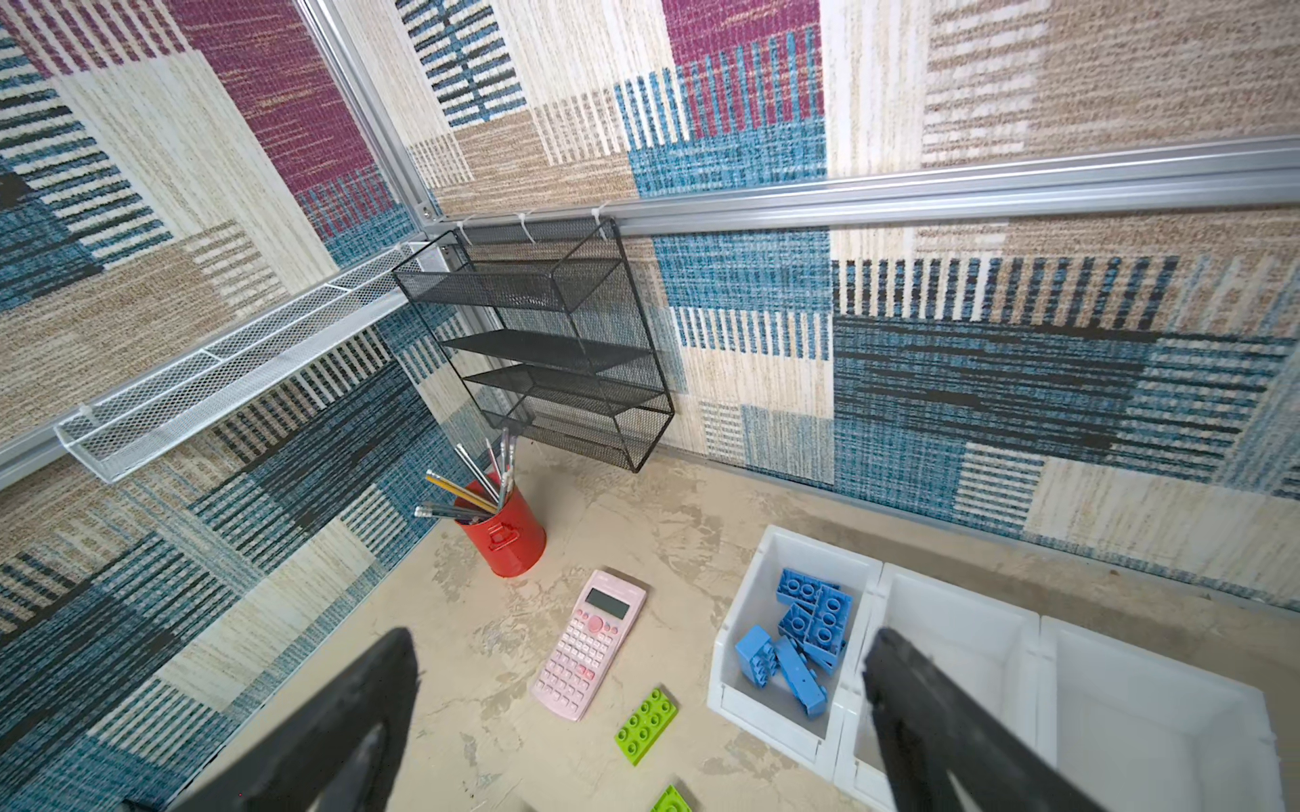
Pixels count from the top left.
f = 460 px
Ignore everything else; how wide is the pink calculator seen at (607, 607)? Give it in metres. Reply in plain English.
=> The estimated width of the pink calculator seen at (607, 607) is 0.070 m.
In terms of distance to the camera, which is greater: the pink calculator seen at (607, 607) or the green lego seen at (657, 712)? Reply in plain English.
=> Of the pink calculator seen at (607, 607) and the green lego seen at (657, 712), the camera is farther from the pink calculator.
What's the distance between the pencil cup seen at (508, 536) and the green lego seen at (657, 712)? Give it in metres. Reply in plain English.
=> The distance from the pencil cup seen at (508, 536) to the green lego seen at (657, 712) is 0.283 m.
